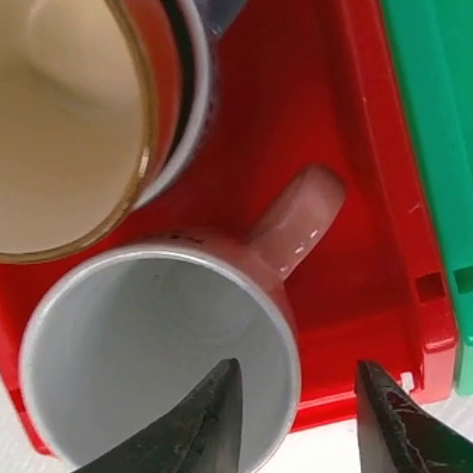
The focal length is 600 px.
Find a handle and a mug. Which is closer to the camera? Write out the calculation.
Handle: at (299, 216), depth ~ 17.6 cm
Mug: at (171, 305), depth ~ 20.9 cm
Compare the depths: 17.6 < 20.9
Closer to the camera: handle
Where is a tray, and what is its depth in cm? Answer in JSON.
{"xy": [308, 108], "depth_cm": 20.8}
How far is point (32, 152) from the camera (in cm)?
13.4
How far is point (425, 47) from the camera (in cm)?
13.6
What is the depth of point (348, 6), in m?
0.135
